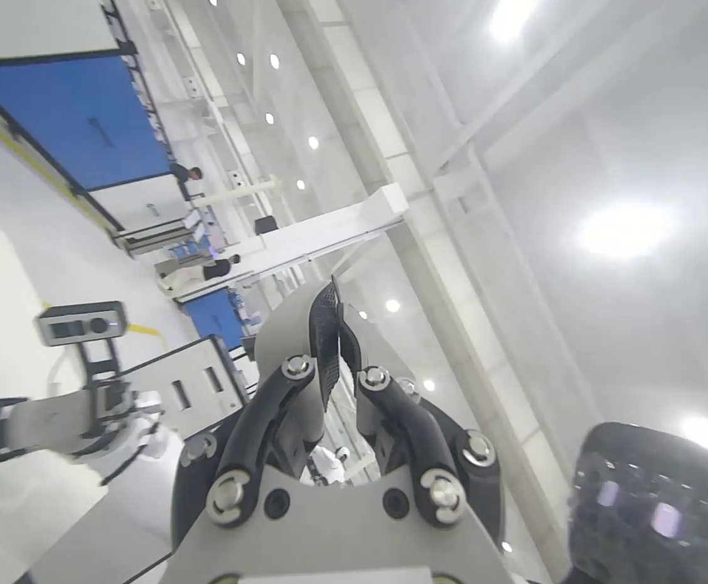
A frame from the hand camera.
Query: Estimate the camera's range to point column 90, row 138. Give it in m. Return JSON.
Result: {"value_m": 2.080}
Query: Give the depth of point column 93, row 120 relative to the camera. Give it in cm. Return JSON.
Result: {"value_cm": 198.1}
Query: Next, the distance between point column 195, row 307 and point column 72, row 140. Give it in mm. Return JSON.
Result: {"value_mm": 2349}
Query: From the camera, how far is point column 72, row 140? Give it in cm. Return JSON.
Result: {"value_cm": 202.2}
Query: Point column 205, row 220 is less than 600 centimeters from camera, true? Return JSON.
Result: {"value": true}
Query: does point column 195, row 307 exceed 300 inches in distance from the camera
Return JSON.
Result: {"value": false}
